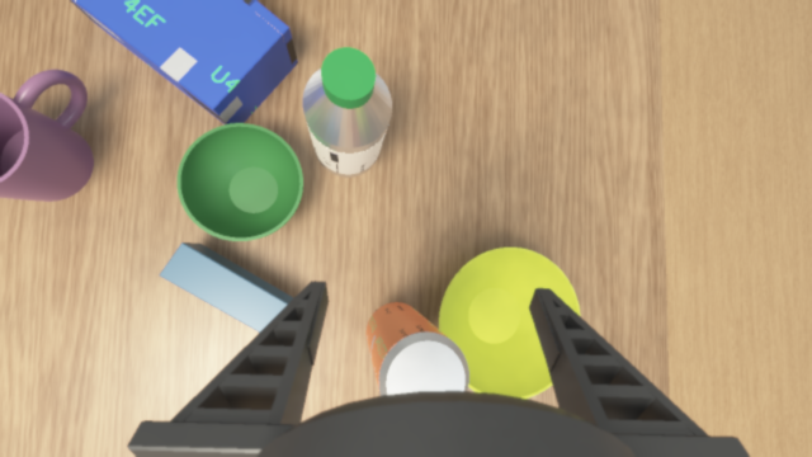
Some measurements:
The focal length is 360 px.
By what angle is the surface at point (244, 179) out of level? About 0°.
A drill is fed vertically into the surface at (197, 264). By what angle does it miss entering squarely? About 0°.
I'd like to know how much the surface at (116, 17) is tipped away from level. About 0°.
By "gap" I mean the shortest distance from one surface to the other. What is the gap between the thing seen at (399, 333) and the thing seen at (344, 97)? About 12.0 centimeters.
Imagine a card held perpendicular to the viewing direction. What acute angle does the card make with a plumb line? About 80°.
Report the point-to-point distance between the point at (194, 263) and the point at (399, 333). About 17.0 centimeters.
